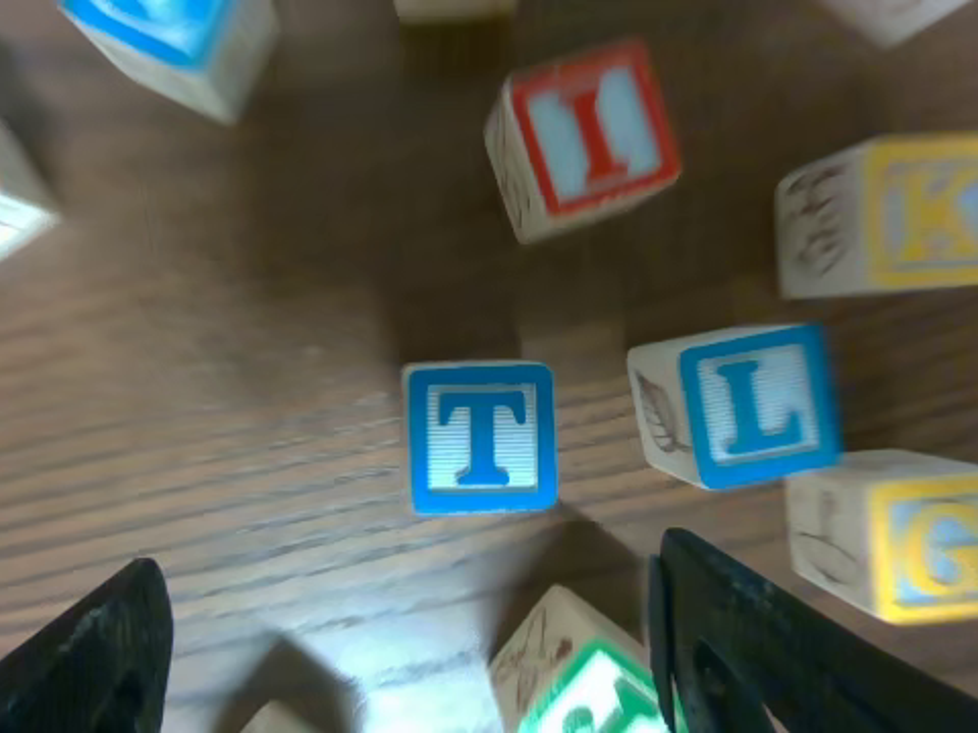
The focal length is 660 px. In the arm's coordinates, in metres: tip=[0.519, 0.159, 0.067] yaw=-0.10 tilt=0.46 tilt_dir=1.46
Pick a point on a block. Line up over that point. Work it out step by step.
Block: pixel (577, 129)
Where the gripper would land: (392, 512)
Error right in the picture: about 0.037 m
Error up in the picture: about 0.084 m
Picture right, in the arm's axes = (cos(yaw), sin(yaw)) = (cos(-0.10), sin(-0.10)) = (0.995, -0.100)
Picture up, in the arm's axes = (-sin(yaw), cos(yaw)) = (0.100, 0.995)
Move = error right * picture right + error up * picture up = 0.037 * (0.995, -0.100) + 0.084 * (0.100, 0.995) = (0.045, 0.080) m
Target = tip + move = (0.519, 0.159) + (0.045, 0.080) = (0.564, 0.239) m
Distance to move = sqrt(0.045^2 + 0.080^2) = 0.092 m
Lined up before the move (within 0.02 m)? 0.092 >= 0.02, so no
